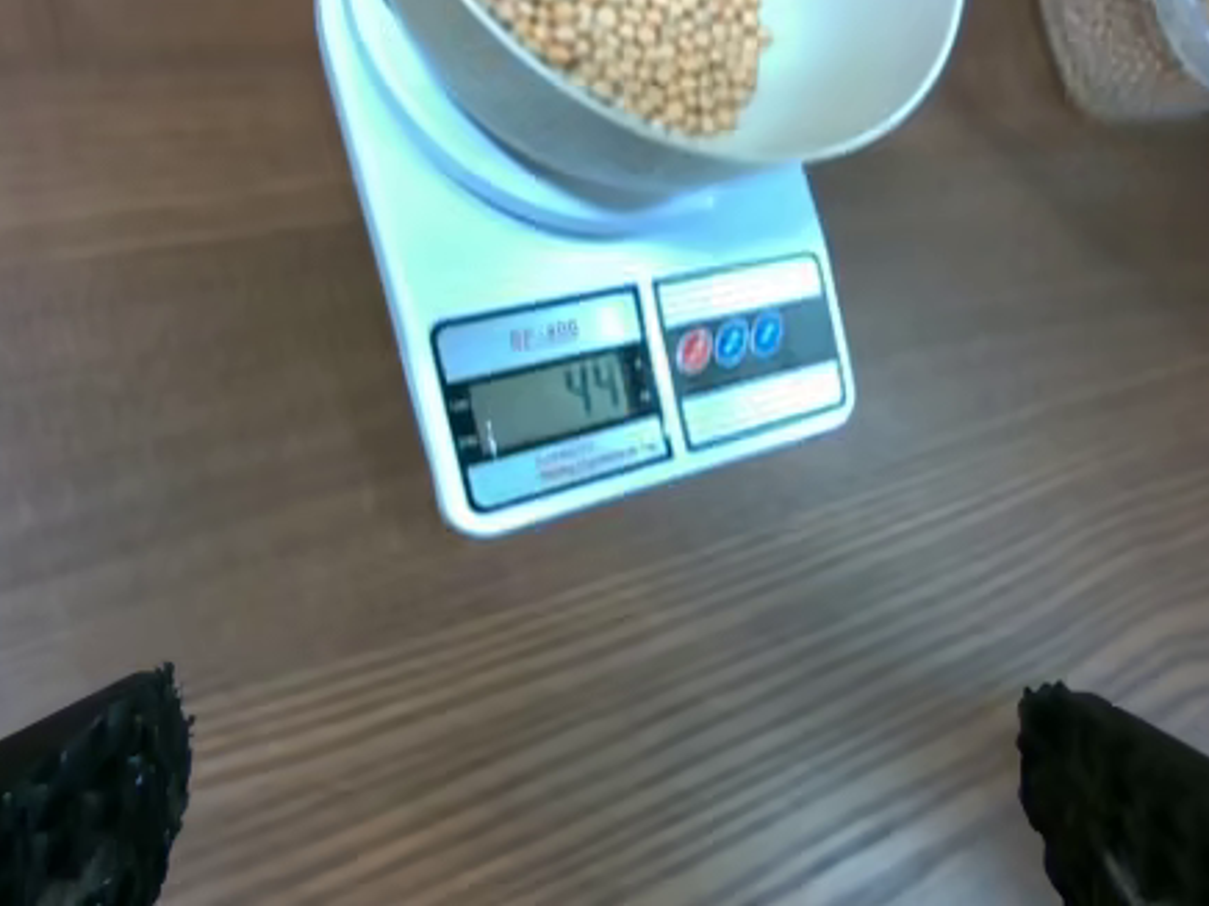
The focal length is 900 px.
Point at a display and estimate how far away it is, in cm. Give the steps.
Pixel: (553, 403)
Edges: (474, 422), (628, 384)
Apparent span = √((628 − 474)² + (422 − 384)²) = 159 px
True span ≈ 4.9 cm
Distance from the camera = focal length × true span ÷ apparent span = 900 × 4.9 ÷ 159 = 27.7 cm
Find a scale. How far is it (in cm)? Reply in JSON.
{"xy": [619, 339], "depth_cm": 27.6}
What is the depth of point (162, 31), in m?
0.252
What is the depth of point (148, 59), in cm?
25.0
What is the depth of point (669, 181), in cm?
22.7
